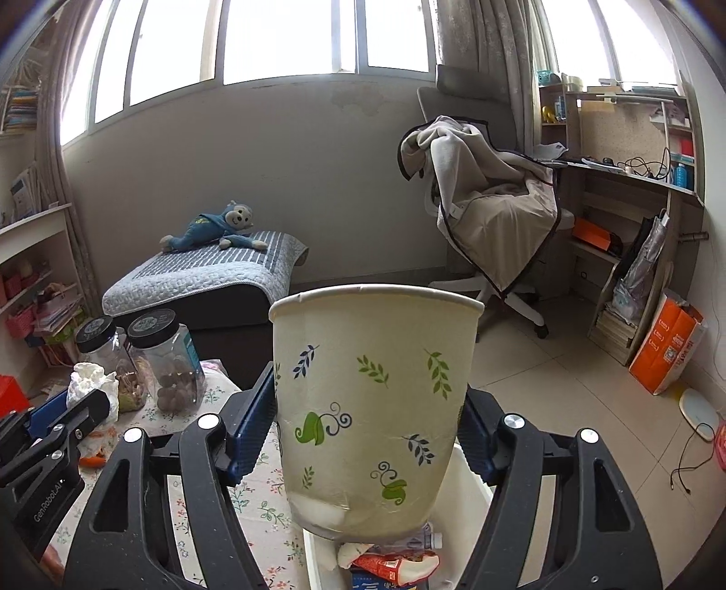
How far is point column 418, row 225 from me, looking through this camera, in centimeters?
Its depth is about 133.0cm.

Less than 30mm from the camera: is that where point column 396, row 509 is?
No.

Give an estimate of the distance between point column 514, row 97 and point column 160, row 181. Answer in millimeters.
Estimated: 1696mm.

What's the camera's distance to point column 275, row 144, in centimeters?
Point column 275, row 144 sits about 102.0cm away.

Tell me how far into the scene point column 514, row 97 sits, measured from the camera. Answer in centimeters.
95.3cm.

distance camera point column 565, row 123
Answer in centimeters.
The camera is 100.5cm from point column 565, row 123.

